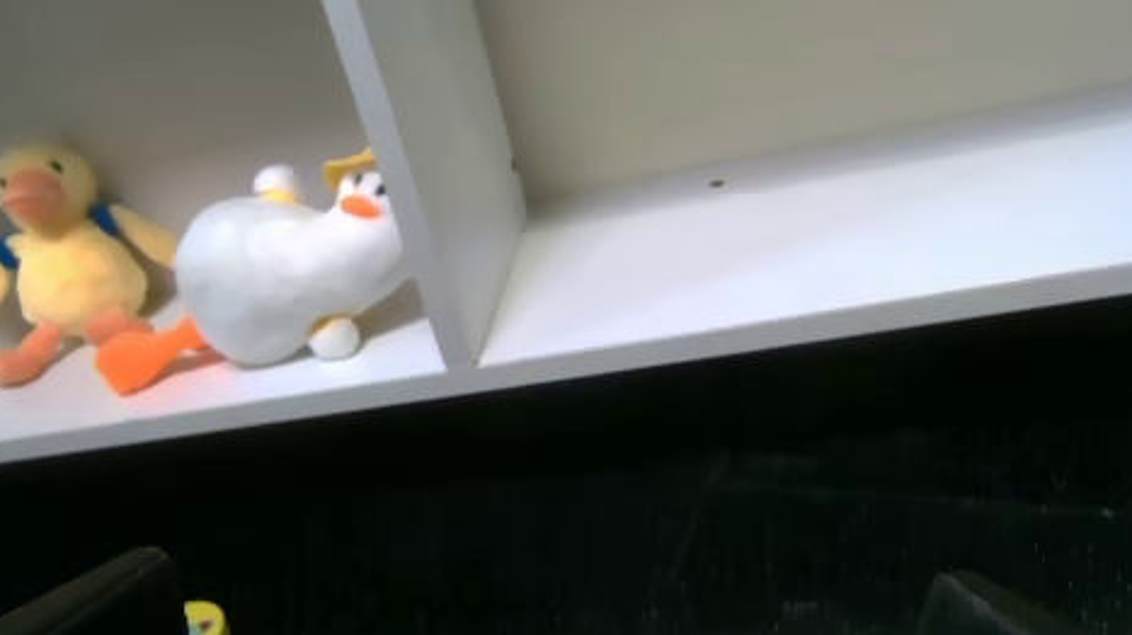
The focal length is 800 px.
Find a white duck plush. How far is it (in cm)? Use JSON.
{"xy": [287, 267], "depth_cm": 34.0}
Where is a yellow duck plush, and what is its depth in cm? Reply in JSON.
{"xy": [83, 284], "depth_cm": 43.2}
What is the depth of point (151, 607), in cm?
8.8
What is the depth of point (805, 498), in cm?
33.7
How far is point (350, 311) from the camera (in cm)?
35.6
